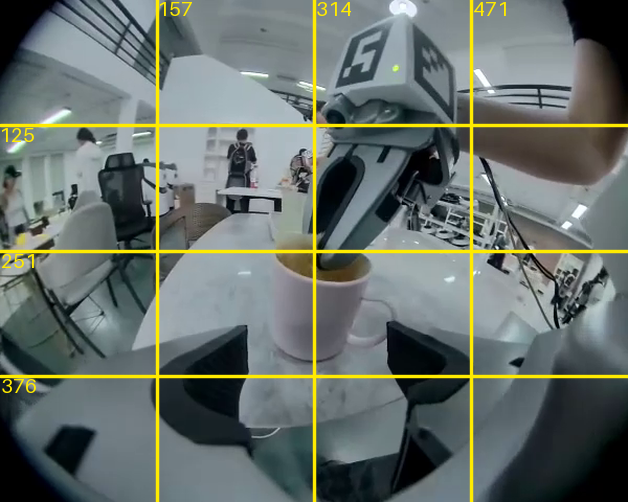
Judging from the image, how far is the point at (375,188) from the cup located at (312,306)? 0.102m or so.
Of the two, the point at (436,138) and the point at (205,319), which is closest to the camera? The point at (436,138), it seems.
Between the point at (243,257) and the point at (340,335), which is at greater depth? Looks like the point at (243,257).
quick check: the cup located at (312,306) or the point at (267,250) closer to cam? the cup located at (312,306)
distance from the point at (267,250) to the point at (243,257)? Close to 0.061m.
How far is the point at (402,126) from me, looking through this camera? Roughly 0.097m from the viewpoint.
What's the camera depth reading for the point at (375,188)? 0.109m, roughly.
